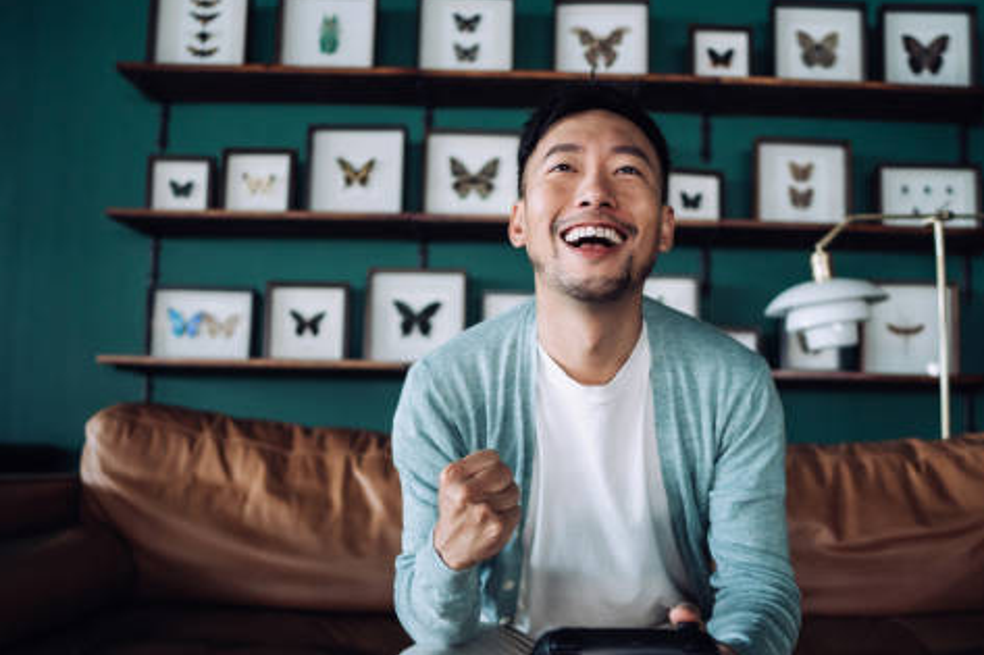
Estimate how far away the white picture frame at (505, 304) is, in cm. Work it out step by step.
Endpoints: (481, 297), (532, 299)
True size ≈ 18.7 cm
Size in pixels = √((532 - 481)² + (299 - 297)²) = 51 px
Focal length ≈ 710 px
Depth = focal length · true size / size in pixels = 710 · 18.7 / 51 = 260.3 cm
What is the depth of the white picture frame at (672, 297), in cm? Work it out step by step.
Endpoints: (643, 293), (700, 293)
True size ≈ 20.8 cm
Size in pixels = 700 - 643 = 57 px
Depth = focal length · true size / size in pixels = 710 · 20.8 / 57 = 259.1 cm
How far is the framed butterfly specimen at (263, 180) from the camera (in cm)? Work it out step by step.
Endpoints: (221, 181), (296, 181)
True size ≈ 27.3 cm
Size in pixels = 296 - 221 = 75 px
Depth = focal length · true size / size in pixels = 710 · 27.3 / 75 = 258.4 cm
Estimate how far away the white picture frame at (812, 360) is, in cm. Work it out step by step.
Endpoints: (779, 350), (840, 355)
True size ≈ 22.6 cm
Size in pixels = √((840 - 779)² + (355 - 350)²) = 61 px
Depth = focal length · true size / size in pixels = 710 · 22.6 / 61 = 263.0 cm
